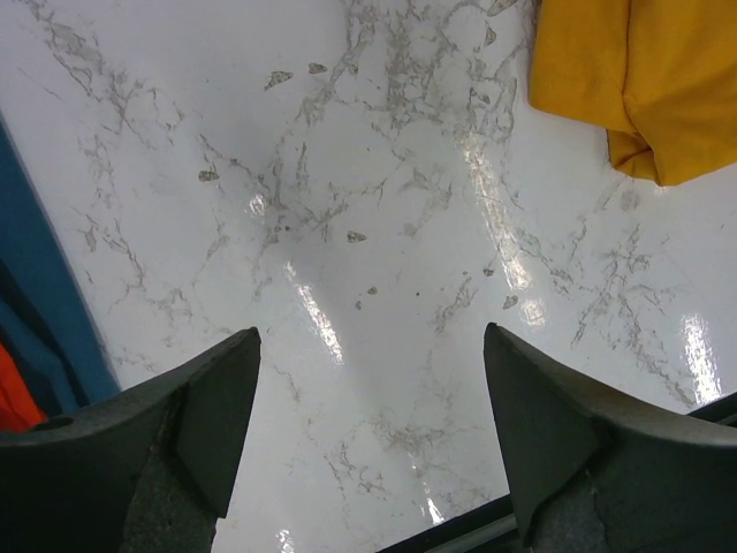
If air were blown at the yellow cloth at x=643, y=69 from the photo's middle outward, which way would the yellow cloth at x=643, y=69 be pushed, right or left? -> right
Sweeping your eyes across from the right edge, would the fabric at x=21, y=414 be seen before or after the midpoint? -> after
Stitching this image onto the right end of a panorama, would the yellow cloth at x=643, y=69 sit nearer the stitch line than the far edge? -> no
